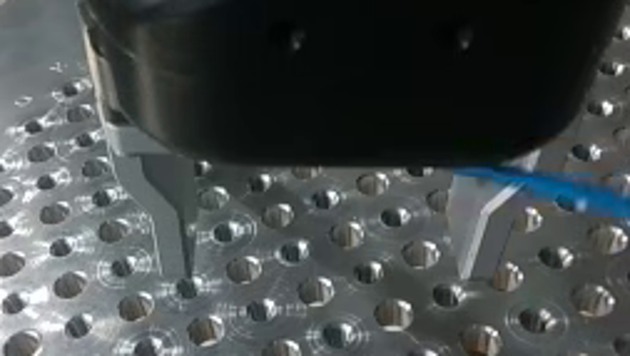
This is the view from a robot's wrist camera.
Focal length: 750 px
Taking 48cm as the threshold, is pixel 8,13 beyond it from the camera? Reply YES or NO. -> NO.
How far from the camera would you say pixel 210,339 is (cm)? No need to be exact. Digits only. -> 18
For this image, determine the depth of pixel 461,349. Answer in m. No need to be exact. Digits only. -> 0.17
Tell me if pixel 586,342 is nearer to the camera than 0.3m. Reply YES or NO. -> YES.
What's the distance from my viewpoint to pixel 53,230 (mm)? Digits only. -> 206
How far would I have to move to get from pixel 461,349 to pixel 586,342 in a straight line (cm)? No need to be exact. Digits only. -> 3
